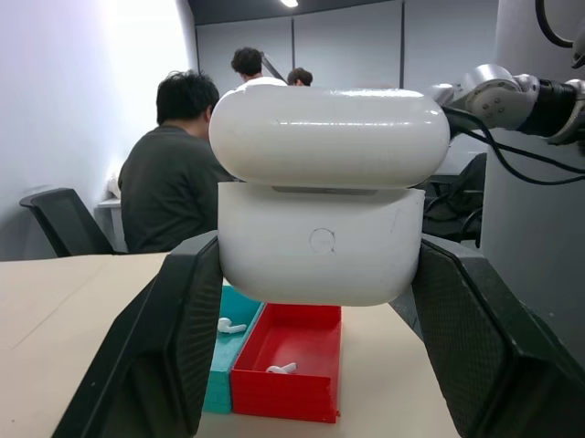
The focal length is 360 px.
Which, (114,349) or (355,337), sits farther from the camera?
(355,337)

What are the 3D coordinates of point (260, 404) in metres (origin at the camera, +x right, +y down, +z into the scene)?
(-0.024, 0.144, 0.280)

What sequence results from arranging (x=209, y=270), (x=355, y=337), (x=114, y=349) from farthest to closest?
(x=355, y=337) > (x=209, y=270) > (x=114, y=349)

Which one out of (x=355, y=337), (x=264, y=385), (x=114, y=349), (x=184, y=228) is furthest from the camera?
(x=184, y=228)

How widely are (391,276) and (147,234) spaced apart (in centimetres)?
94.1

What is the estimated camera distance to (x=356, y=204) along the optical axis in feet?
0.276

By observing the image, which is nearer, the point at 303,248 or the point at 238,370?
the point at 303,248

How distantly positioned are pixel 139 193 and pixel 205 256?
36.75 inches

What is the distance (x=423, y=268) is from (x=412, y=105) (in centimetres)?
3.9

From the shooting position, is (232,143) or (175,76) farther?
(175,76)

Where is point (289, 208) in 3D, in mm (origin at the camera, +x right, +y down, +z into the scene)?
(0, -3, 84)

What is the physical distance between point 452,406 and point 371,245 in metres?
0.037

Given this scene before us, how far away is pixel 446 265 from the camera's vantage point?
7.7 centimetres

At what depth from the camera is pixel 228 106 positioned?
77mm

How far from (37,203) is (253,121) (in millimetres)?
1182

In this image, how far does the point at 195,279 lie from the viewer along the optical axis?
0.073m

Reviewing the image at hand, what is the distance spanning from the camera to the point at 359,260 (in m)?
0.084

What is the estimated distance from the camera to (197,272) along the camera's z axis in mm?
75

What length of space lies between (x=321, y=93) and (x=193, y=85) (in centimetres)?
102.5

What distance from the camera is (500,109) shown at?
34.2 centimetres

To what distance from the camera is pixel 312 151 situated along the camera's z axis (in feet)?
0.241

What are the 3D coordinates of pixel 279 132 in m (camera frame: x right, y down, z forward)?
(-0.002, -0.018, 0.073)

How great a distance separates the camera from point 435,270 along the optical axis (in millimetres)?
82
